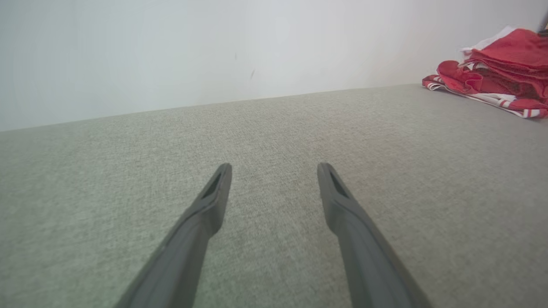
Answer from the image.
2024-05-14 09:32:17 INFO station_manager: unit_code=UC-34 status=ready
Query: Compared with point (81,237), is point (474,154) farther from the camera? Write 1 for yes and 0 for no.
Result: 1
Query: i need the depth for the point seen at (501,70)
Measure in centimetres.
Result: 33.8 cm
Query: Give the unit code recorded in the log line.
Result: UC-34
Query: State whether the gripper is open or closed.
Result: The gripper is open.
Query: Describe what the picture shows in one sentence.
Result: A gripper's two dark fingers point out over a plain grey surface, with a pale wall behind and a pile of red and white fabric at the upper right.
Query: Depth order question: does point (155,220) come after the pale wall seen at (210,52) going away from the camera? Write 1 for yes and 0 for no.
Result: 0
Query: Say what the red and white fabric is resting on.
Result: The grey surface.
